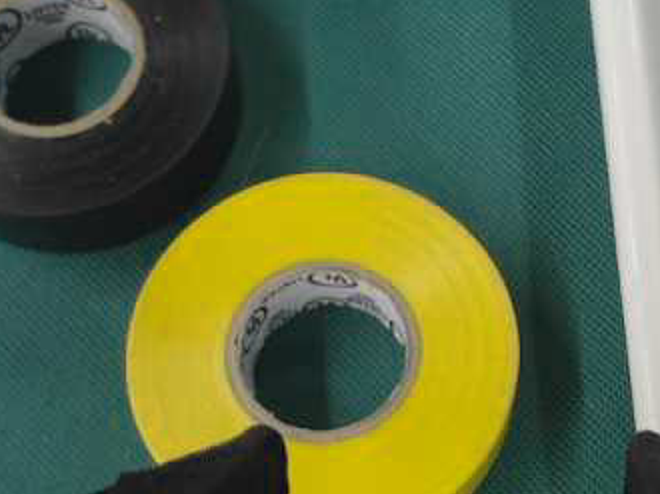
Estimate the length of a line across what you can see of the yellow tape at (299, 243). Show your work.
Real size ≈ 7.4 cm
Edge pixels: (177, 240), (483, 475)
Size in the image = √((483 - 177)² + (475 - 240)²) = 386 px
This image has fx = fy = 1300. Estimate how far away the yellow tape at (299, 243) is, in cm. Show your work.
Depth = focal length · real size / size in the image = 1300 · 7.4 / 386 = 24.9 cm
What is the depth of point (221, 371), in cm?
24.2
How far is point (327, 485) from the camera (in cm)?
23.6
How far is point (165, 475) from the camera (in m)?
0.129
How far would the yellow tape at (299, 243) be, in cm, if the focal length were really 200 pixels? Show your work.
Depth = focal length · real size / size in the image = 200 · 7.4 / 386 = 3.8 cm
